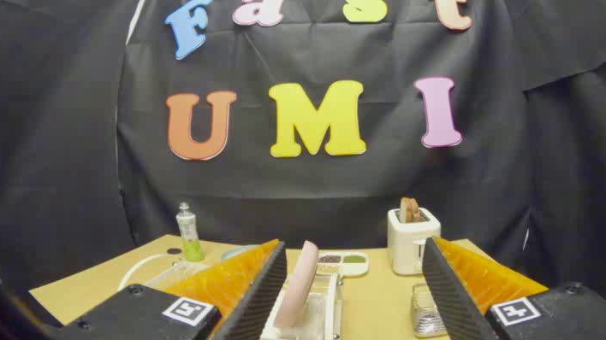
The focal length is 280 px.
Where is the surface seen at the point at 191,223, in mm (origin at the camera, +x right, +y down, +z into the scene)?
(-343, 191, 774)

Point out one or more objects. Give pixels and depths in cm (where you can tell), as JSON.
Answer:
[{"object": "white toaster", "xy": [412, 240], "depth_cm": 63.6}, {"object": "pink plate", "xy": [298, 296]}, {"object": "white dish rack", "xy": [308, 330]}, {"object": "green bottle", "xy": [188, 233], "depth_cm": 77.1}, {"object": "small clear basket", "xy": [427, 313]}, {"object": "small tray", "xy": [342, 260], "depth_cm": 77.7}]

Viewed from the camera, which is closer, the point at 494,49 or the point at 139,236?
the point at 494,49

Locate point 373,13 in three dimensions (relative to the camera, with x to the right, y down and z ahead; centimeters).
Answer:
(26.9, -75.2, 95.0)

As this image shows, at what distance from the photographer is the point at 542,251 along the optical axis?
2.403ft

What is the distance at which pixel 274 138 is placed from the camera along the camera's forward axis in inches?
40.28

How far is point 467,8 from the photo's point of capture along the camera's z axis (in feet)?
2.848

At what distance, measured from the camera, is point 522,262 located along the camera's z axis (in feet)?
2.825

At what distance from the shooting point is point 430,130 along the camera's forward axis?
93.8 centimetres

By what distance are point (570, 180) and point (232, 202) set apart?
4.073 feet

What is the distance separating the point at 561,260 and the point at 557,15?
3.416 ft

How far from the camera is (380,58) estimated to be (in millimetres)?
967

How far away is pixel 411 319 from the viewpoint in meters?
0.446

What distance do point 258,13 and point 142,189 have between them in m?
1.007

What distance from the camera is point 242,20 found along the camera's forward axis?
1009mm

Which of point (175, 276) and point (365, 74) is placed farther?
point (365, 74)

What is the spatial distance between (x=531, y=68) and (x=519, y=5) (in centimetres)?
35.7

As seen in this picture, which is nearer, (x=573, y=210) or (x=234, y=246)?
(x=573, y=210)
